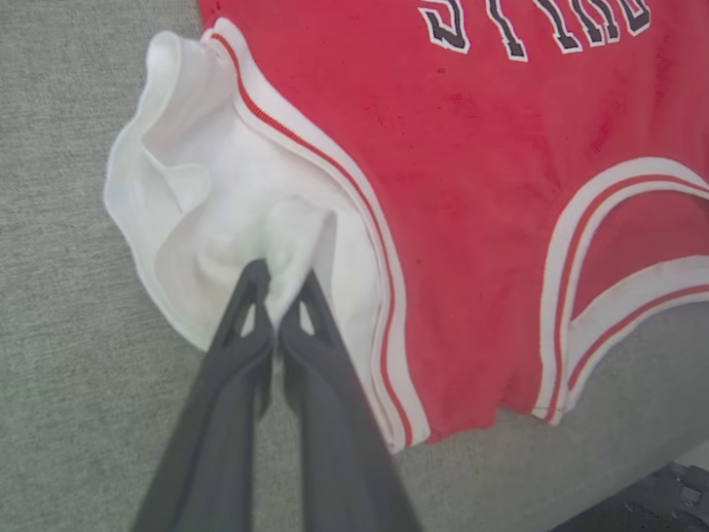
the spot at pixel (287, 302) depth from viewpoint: 8.6 centimeters
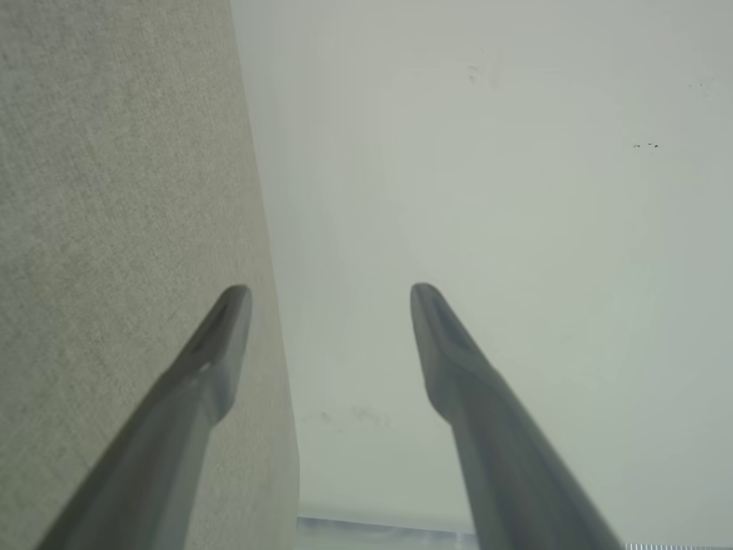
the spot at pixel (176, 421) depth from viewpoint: 6.7 centimeters
